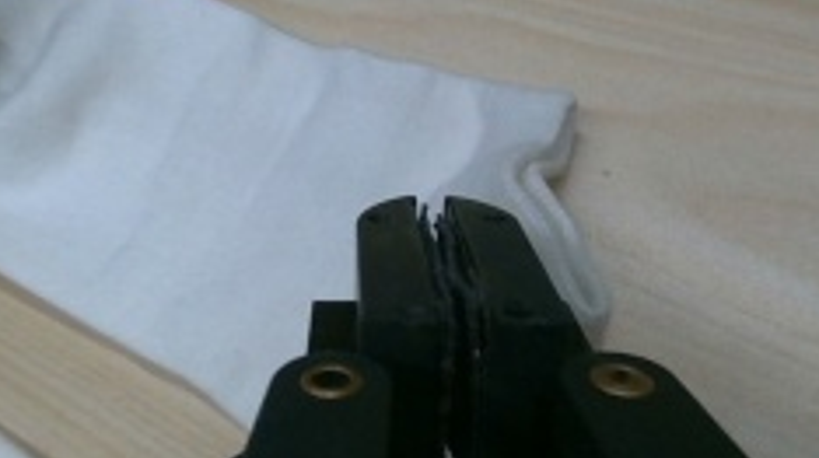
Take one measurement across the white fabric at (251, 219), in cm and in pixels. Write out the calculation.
Actual size ≈ 8.3 cm
Opposite edges: (203, 388), (302, 42)
Size in pixels = √((302 − 203)² + (388 − 42)²) = 360 px
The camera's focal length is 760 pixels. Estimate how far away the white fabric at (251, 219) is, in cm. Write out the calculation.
Depth = focal length × actual size / size in pixels = 760 × 8.3 / 360 = 17.5 cm
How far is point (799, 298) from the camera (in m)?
0.132
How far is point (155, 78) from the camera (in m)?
0.187
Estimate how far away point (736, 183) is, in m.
0.144
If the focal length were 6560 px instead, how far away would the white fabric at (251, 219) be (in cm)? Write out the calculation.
Depth = focal length × actual size / size in pixels = 6560 × 8.3 / 360 = 151.2 cm
